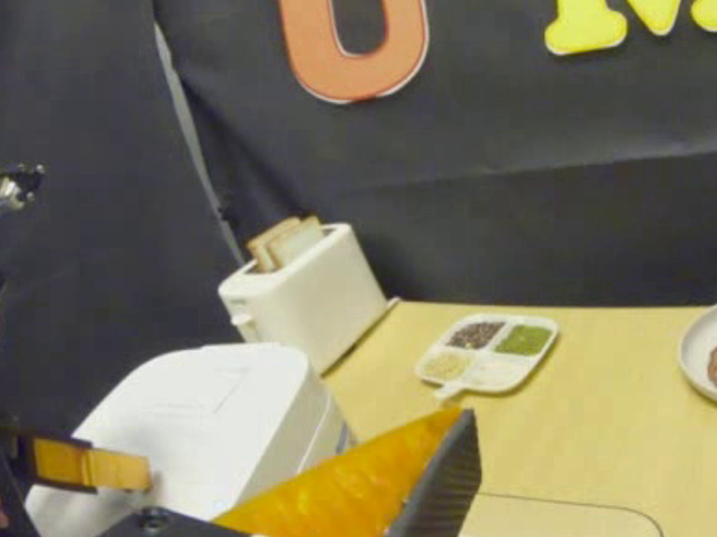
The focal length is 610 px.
### Give the depth of the cooker at (206, 424) relative to the camera. I need it in centimetres. A rough figure will do.
47

### Does the surface at (158, 360) lie farther from the camera than the surface at (549, 110)? Yes or no?
no

### Which of the surface at (384, 63) and the surface at (527, 319) is at the front, depth-wise?
surface at (527, 319)

### Could you check which is nearer to the camera, the surface at (540, 217) or the surface at (299, 156)?
surface at (540, 217)

### The surface at (269, 23) — depth in centimetres? A rough figure will do.
94

### How far is the cooker at (206, 424) from the surface at (549, 110) in centimetres? A rough figure will do.
62

### Estimate how far the surface at (269, 23) lies from the surface at (158, 360) in the physical scene. I need it in centimetres. A rough figure will do.
65

